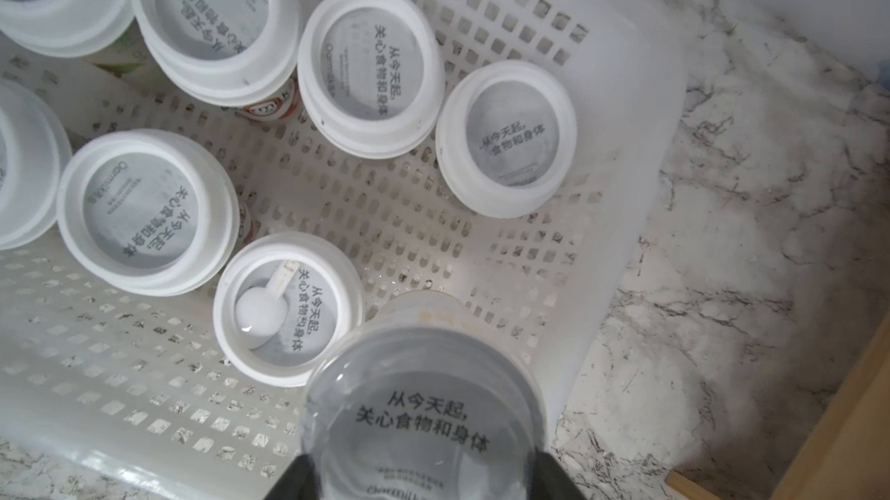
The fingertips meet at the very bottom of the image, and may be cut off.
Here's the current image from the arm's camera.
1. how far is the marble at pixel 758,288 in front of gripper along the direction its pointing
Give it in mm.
189 millimetres along the approach axis.
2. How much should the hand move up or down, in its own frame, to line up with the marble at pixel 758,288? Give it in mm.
The gripper should go 42 millimetres down.
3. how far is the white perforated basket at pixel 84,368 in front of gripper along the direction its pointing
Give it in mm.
60 millimetres along the approach axis.
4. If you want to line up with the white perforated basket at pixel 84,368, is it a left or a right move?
Left, that's it.
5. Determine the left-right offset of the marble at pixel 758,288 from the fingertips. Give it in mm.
282 millimetres to the right.
